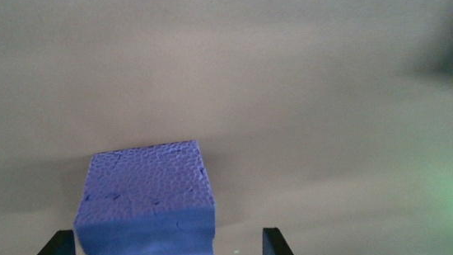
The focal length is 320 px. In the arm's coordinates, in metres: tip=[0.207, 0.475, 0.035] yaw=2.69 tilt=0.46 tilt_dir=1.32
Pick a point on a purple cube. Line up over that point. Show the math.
Purple cube: pixel (148, 224)
Spot straight below the gripper: (170, 233)
Gap right in the picture ≈ -0.009 m
Gap up in the picture ≈ 0.023 m
Picture right, in the arm's axes = (cos(yaw), sin(yaw)) = (cos(2.69), sin(2.69)) = (-0.900, 0.436)
Picture up, in the arm's axes = (-sin(yaw), cos(yaw)) = (-0.436, -0.900)
Move = gap right × picture right + gap up × picture up = -0.009 × (-0.900, 0.436) + 0.023 × (-0.436, -0.900) = (-0.002, -0.025) m
New position = tip + move = (0.207, 0.475) + (-0.002, -0.025) = (0.205, 0.450) m
Length of the move = √((-0.002)² + (-0.025)²) = 0.025 m
Already lined up (within 0.02 m)? 0.025 ≥ 0.02, so no
